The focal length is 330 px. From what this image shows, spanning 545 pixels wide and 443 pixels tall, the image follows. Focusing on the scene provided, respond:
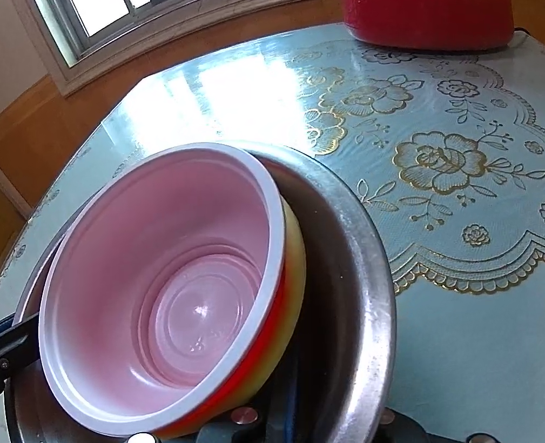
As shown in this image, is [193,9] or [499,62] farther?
[193,9]

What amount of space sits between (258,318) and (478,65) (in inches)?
20.13

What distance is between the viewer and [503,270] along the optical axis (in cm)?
18.0

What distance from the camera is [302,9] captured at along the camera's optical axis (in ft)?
3.88

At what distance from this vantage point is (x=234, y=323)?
128 millimetres

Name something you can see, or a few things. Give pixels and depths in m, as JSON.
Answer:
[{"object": "steel bowl", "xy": [361, 307], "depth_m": 0.081}, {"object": "red bowl", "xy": [155, 279], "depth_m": 0.154}]

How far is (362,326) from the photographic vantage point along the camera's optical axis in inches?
3.07

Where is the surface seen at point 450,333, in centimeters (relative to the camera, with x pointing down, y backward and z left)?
(6.4, -16.7, -10.4)

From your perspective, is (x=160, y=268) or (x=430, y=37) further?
(x=430, y=37)

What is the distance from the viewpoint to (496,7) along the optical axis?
0.36 meters

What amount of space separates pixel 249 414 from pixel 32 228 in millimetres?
566

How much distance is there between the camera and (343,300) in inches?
3.43

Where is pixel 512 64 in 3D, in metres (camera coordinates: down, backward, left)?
(-0.265, -0.380, -0.363)

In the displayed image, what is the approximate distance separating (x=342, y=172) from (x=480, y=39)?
14.90 inches

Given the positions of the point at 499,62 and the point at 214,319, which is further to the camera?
the point at 499,62

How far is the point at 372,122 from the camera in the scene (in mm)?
338

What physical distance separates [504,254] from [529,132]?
179 mm

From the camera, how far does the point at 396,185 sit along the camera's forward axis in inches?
10.36
